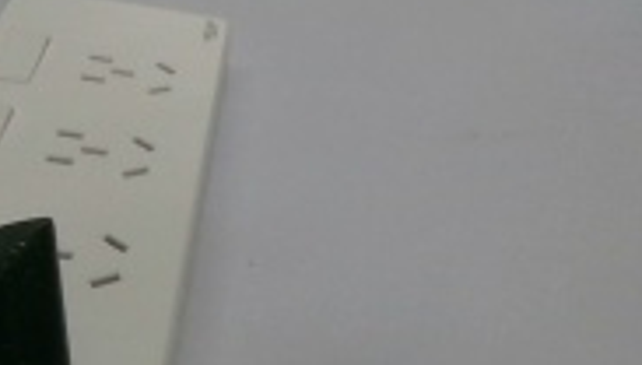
From the camera, how far is the power strip at (85, 205)? I need it in mm. Roughly is fine. Reply in plain English.
The power strip at (85, 205) sits 222 millimetres from the camera.
Estimate depth: the spot at pixel (289, 100). I need it in mm. Roughly is fine. Reply in plain English.
Looking through the camera, the spot at pixel (289, 100) is about 320 millimetres away.
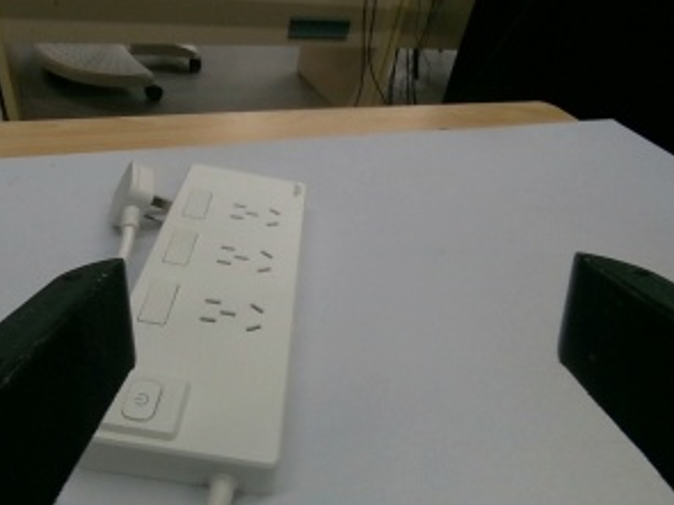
From the camera, how far is the power strip at (211, 307)? I need it in mm. Roughly is fine. Reply in plain English.
The power strip at (211, 307) sits 253 millimetres from the camera.
Estimate depth: the plug at (129, 199). I need it in mm. Roughly is fine. Reply in plain English.
Looking through the camera, the plug at (129, 199) is about 299 millimetres away.
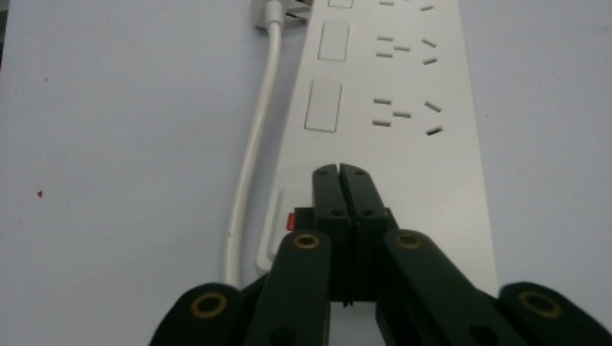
From the camera, how far is the spot at pixel (367, 208)? I need it in mm. Roughly is fine. Reply in plain English.
The spot at pixel (367, 208) sits 81 millimetres from the camera.
Estimate depth: the white power strip at (390, 94). I need it in mm. Roughly is fine. Reply in plain English.
Looking through the camera, the white power strip at (390, 94) is about 149 millimetres away.
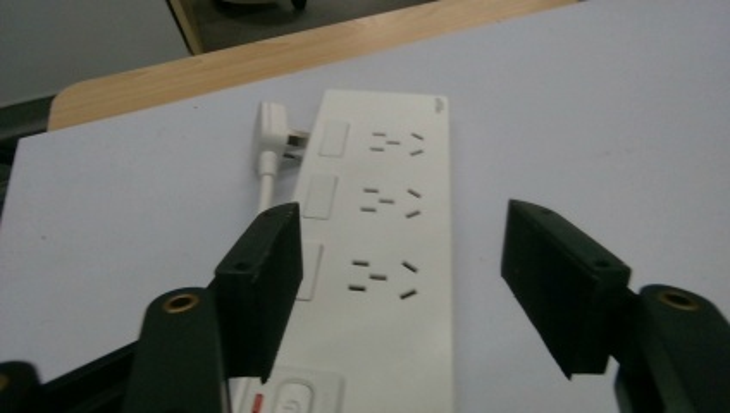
From the camera, how far is the power strip at (388, 250)? I need it in mm. Roughly is fine. Reply in plain English.
The power strip at (388, 250) sits 182 millimetres from the camera.
Estimate depth: the spot at pixel (123, 162). I need it in mm. Roughly is fine. Reply in plain English.
Looking through the camera, the spot at pixel (123, 162) is about 252 millimetres away.
